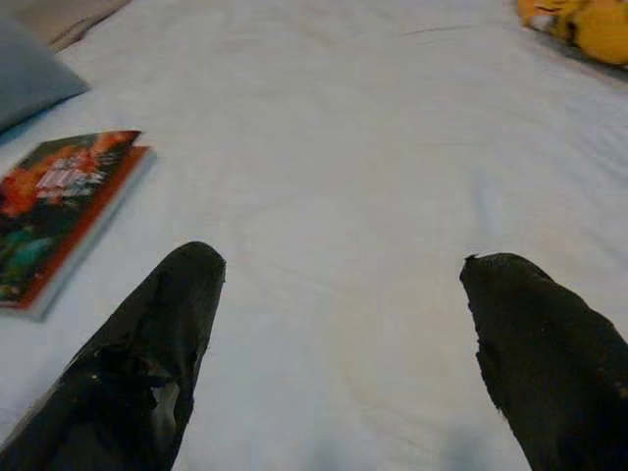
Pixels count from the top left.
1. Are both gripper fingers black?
Yes, both are black.
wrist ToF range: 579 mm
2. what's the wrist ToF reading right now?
579 mm
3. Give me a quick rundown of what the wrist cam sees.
Two black gripper fingers reach in from the bottom corners over a white, slightly wrinkled sheet-like surface. A book with a colourful cover lies at the left, with part of a blue-grey item above it. Something yellow is partly visible in the top right corner.
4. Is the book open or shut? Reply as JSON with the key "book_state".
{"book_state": "shut"}
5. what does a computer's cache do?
It keeps recently or often used data somewhere quick to reach so it can be fetched faster.
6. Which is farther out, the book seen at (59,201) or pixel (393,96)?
pixel (393,96)
